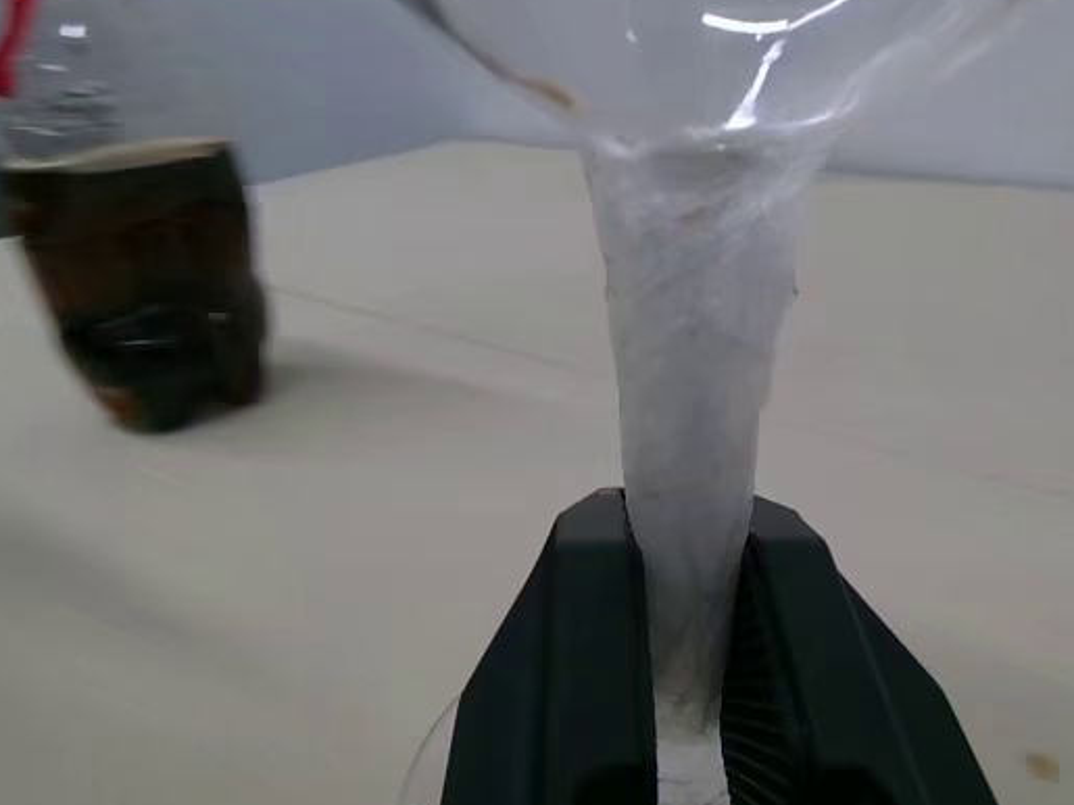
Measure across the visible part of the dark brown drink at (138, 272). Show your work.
Actual size ≈ 9.5 cm
Opposite edges: (116, 153), (168, 428)
Size in pixels = √((168 - 116)² + (428 - 153)²) = 280 px
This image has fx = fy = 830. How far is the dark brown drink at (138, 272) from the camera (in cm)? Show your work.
Depth = focal length × actual size / size in pixels = 830 × 9.5 / 280 = 28.2 cm
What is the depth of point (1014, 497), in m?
0.229
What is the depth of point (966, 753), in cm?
6.2
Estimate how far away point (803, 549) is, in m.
0.075
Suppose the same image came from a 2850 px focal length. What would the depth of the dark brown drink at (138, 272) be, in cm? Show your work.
Depth = focal length × actual size / size in pixels = 2850 × 9.5 / 280 = 96.7 cm
